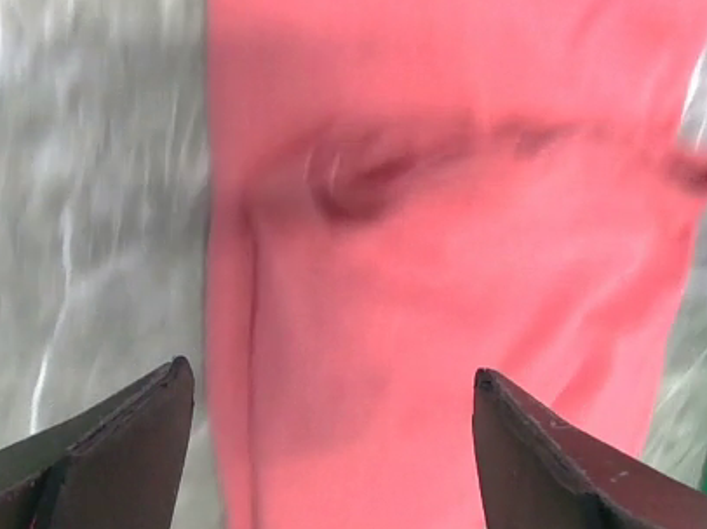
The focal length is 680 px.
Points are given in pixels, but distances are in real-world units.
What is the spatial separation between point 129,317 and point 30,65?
8.4 cm

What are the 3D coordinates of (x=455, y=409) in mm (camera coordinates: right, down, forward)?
(43, 62, 288)

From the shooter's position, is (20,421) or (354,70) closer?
(20,421)

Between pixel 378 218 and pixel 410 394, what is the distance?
0.241ft

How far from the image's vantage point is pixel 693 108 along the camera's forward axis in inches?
14.19

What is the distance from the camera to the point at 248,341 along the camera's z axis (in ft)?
0.807

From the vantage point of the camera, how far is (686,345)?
1.336 ft

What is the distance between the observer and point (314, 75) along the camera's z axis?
244 mm

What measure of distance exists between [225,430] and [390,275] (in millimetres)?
85

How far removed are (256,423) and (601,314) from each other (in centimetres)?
18.1

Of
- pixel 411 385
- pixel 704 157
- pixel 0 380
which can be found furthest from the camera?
pixel 704 157

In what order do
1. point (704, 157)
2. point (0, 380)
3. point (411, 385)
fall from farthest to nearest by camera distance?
point (704, 157) → point (411, 385) → point (0, 380)

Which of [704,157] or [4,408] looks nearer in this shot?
[4,408]

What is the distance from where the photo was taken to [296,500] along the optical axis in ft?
0.847

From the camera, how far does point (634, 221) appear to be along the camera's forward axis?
0.336 m

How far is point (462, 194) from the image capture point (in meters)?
0.266

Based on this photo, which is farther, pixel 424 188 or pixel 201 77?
pixel 424 188

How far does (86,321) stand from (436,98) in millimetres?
151

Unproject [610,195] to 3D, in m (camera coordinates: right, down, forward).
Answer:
(0.118, -0.032, 0.315)

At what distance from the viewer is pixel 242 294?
0.797ft

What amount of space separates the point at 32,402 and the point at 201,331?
0.197 feet

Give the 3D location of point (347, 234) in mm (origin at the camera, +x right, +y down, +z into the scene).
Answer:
(-2, -11, 246)

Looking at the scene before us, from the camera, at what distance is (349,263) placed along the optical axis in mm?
248
